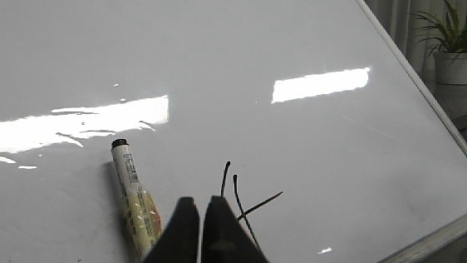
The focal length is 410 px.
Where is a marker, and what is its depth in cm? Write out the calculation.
Location: (143, 218)
Endpoints: (121, 202), (147, 192)
Apparent size = √((147 − 121)² + (202 − 192)²) = 28 px
True size ≈ 2.2 cm
Distance from the camera = focal length × true size ÷ apparent size = 410 × 2.2 ÷ 28 = 32.2 cm
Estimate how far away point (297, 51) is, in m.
0.561
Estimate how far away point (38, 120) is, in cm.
34.4
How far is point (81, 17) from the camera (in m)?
0.420
